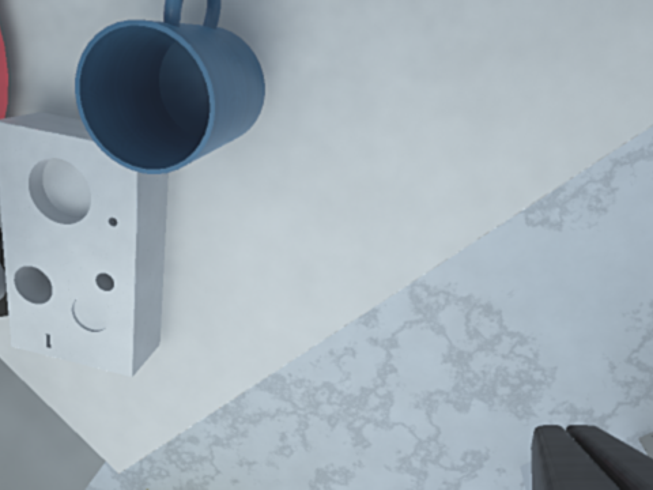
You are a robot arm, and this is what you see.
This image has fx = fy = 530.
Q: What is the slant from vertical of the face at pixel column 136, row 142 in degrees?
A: 0
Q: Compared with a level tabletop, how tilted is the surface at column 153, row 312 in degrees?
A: 90
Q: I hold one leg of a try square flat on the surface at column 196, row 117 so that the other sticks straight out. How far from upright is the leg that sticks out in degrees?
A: 0
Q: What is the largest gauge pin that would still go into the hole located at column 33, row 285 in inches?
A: 1.4
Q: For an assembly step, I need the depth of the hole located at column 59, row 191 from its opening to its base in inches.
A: 0.7
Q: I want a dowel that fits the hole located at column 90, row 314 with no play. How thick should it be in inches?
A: 1.3
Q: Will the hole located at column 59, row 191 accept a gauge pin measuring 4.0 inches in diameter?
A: No
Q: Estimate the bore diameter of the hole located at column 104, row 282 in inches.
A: 0.7
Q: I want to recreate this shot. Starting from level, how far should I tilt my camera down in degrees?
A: 67
